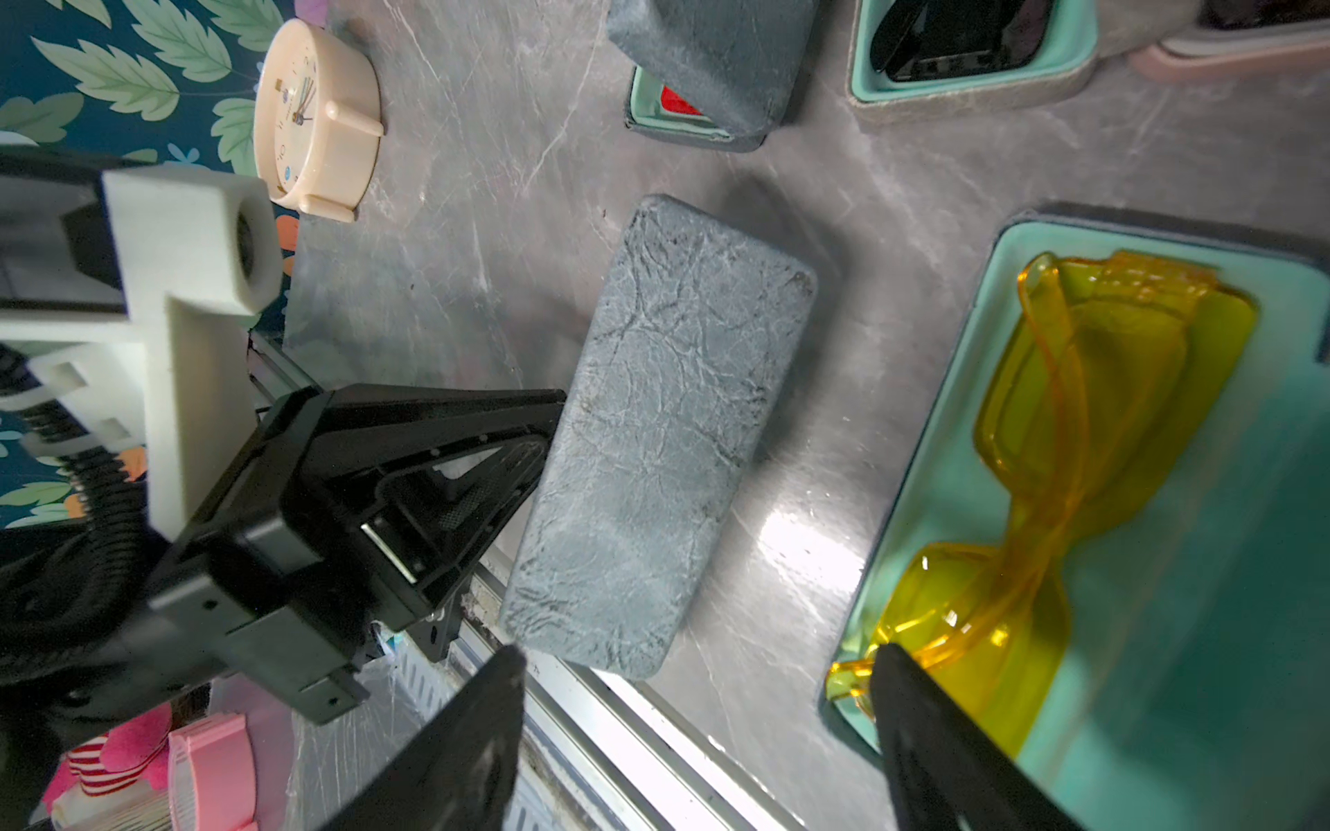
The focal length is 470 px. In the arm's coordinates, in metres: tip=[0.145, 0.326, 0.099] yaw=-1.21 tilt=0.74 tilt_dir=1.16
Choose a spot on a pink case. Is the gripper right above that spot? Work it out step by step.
Pink case: at (1166, 67)
Where the gripper would land: (818, 560)
Error right in the picture ≈ 0.092 m
Error up in the picture ≈ 0.134 m
Picture right, in the arm's axes = (cos(yaw), sin(yaw)) = (cos(-1.21), sin(-1.21)) = (0.353, -0.936)
Picture up, in the arm's axes = (-sin(yaw), cos(yaw)) = (0.936, 0.353)
Move = error right * picture right + error up * picture up = 0.092 * (0.353, -0.936) + 0.134 * (0.936, 0.353) = (0.158, -0.039) m
Goal = tip + move = (0.145, 0.326) + (0.158, -0.039) = (0.303, 0.287) m
Distance to move = sqrt(0.158^2 + (-0.039)^2) = 0.163 m
Lined up (within 0.02 m)? 0.163 >= 0.02, so no
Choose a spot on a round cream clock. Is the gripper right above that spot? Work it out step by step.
Round cream clock: at (316, 108)
Where the gripper would land: (818, 560)
Error right in the picture ≈ -0.327 m
Error up in the picture ≈ 0.245 m
Picture right, in the arm's axes = (cos(yaw), sin(yaw)) = (cos(-1.21), sin(-1.21)) = (0.353, -0.936)
Picture up, in the arm's axes = (-sin(yaw), cos(yaw)) = (0.936, 0.353)
Move = error right * picture right + error up * picture up = -0.327 * (0.353, -0.936) + 0.245 * (0.936, 0.353) = (0.114, 0.393) m
Goal = tip + move = (0.145, 0.326) + (0.114, 0.393) = (0.259, 0.719) m
Distance to move = sqrt(0.114^2 + 0.393^2) = 0.409 m
Lined up (within 0.02 m)? 0.409 >= 0.02, so no
